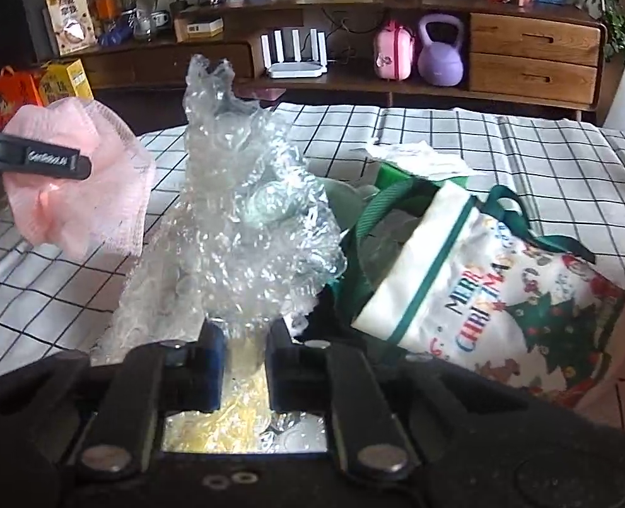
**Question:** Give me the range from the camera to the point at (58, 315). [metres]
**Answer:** ~0.355 m

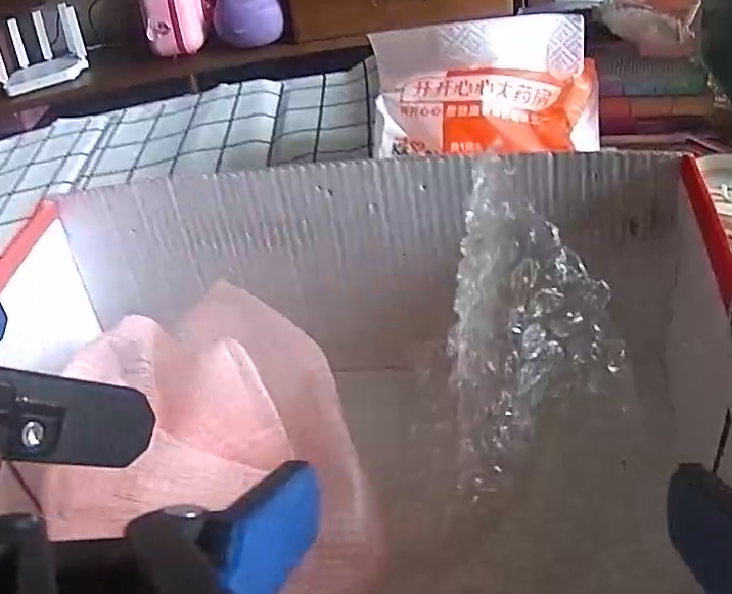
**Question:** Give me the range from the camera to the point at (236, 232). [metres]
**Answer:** ~0.320 m

